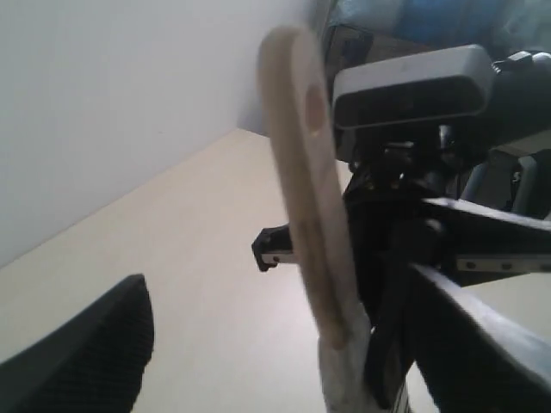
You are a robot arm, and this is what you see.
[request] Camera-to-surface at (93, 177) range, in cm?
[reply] around 54.7 centimetres
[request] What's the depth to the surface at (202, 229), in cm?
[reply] around 59.2 centimetres
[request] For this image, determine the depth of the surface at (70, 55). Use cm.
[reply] around 44.9 centimetres
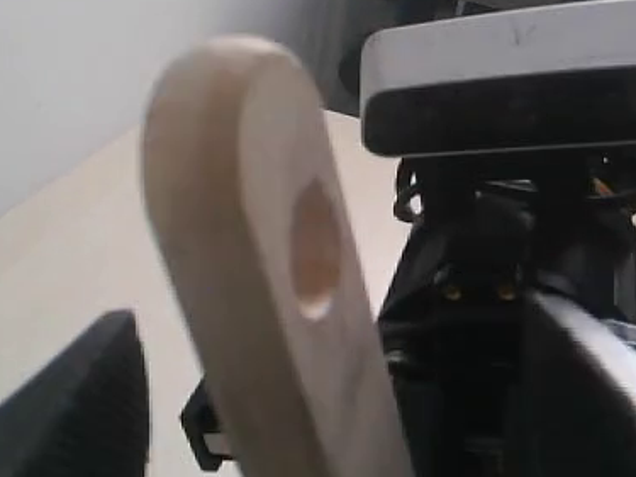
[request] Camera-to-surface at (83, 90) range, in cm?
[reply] around 70.6 centimetres
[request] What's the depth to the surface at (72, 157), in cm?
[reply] around 72.1 centimetres
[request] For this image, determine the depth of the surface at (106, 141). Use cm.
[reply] around 76.8 centimetres
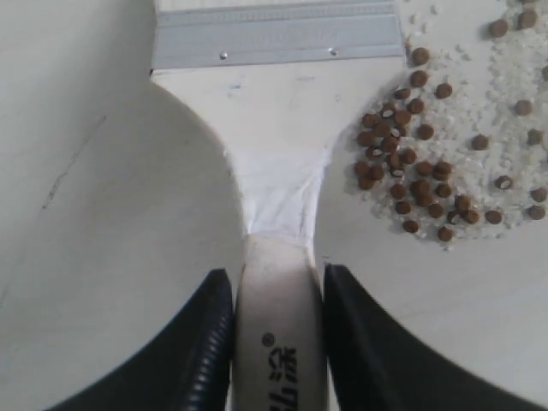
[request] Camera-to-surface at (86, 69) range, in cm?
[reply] around 20.1 centimetres
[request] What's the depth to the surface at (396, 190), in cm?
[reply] around 22.1 centimetres
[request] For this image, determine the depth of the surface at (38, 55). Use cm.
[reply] around 19.9 centimetres
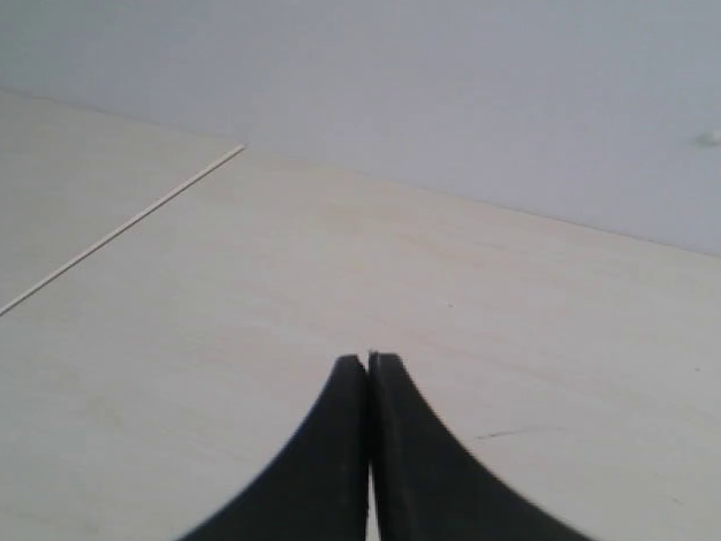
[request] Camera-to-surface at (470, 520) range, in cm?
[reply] around 6.3 centimetres
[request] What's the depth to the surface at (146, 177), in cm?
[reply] around 63.0 centimetres
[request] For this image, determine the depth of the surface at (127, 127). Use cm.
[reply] around 74.4 centimetres
